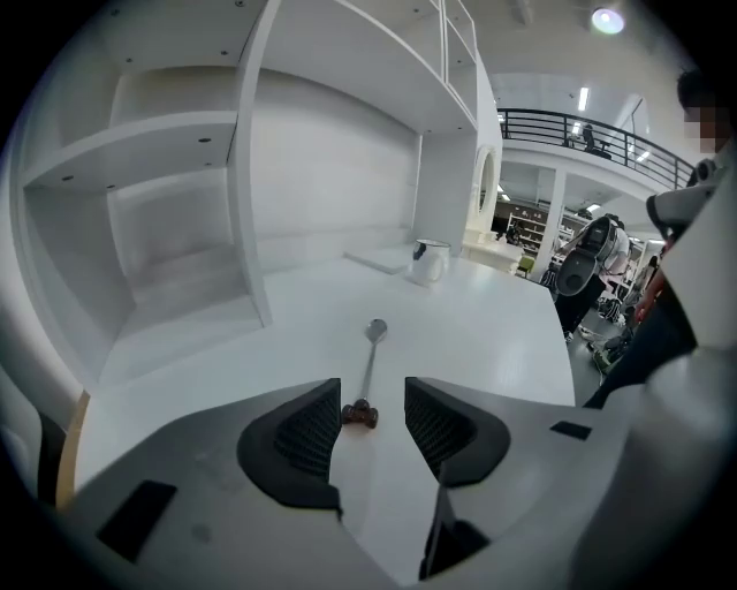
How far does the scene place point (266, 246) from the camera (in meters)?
0.371

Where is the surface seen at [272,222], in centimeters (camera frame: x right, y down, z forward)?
(-24.3, -17.7, 37.9)

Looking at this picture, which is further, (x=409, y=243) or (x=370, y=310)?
(x=409, y=243)

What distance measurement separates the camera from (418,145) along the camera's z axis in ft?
1.945

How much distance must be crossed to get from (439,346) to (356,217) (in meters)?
0.487

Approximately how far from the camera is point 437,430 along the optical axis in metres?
0.062

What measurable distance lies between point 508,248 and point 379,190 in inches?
51.00

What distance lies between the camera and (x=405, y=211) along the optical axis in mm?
706

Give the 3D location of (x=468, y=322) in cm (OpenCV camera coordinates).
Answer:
(15.8, 4.5, 26.1)

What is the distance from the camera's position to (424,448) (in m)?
0.068

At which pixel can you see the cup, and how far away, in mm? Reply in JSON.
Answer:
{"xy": [428, 259], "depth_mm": 330}

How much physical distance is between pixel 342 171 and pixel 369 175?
0.107m

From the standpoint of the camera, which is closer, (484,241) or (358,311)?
(358,311)

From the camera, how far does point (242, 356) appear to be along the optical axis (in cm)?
16.5

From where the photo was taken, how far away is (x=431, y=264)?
33.1cm

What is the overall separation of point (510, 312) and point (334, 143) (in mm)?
604

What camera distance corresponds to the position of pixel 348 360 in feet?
0.600

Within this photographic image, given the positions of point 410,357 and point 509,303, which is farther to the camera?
point 509,303
